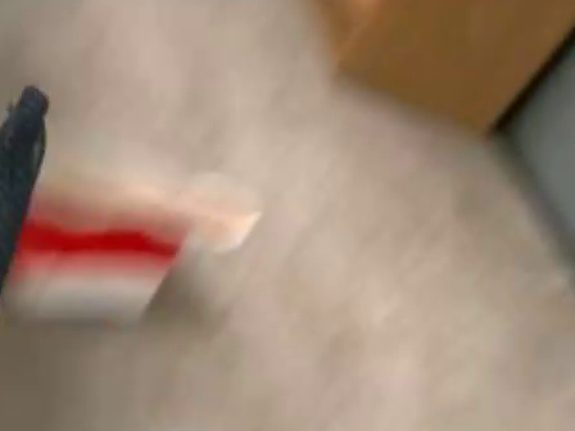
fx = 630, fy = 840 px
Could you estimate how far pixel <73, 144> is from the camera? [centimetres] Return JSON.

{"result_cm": 36.9}

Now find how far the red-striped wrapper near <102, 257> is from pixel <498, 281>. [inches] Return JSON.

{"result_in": 15.1}

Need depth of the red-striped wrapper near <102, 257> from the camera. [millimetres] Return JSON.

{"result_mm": 319}

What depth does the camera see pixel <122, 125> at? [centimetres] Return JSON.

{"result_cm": 39.0}

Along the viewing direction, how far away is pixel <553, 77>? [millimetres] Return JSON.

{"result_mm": 867}

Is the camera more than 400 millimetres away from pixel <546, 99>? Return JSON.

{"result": true}

